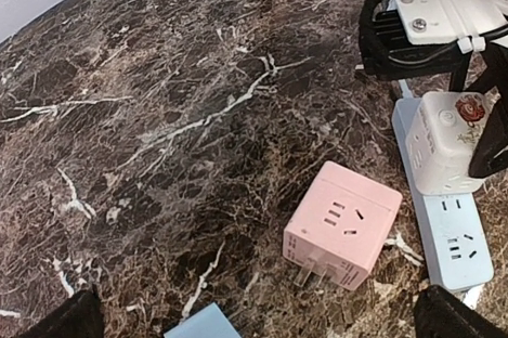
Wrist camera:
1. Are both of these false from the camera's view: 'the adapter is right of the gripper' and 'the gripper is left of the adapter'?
No
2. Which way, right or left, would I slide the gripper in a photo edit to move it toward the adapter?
Right
